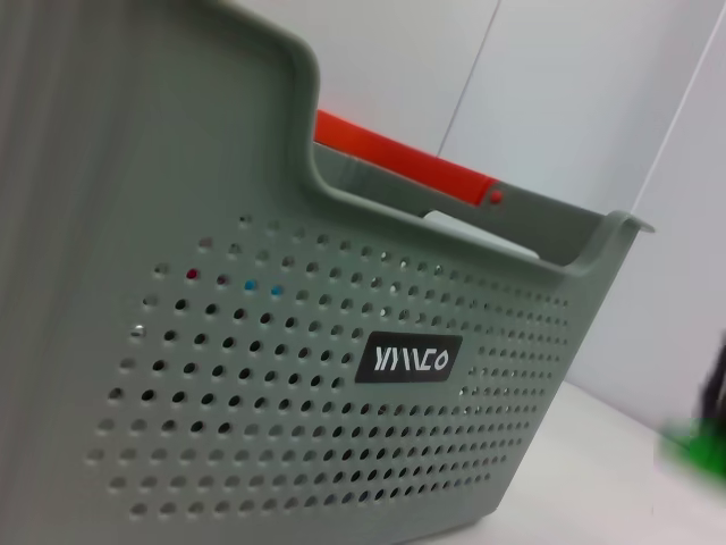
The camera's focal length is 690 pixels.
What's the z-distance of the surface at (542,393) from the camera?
I'd estimate 381 millimetres.
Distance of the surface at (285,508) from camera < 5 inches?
no
